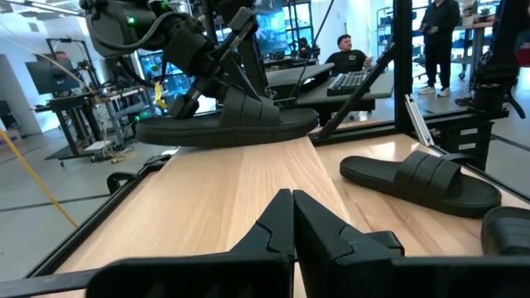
### If the dark slide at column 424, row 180 were pushed directly toward the centre of the photo, which way would it move in the image, right or left?
left

### Which side of centre would the dark slide appear on in a copy of this photo wrongly mirrored left-to-right once, right or left?
left

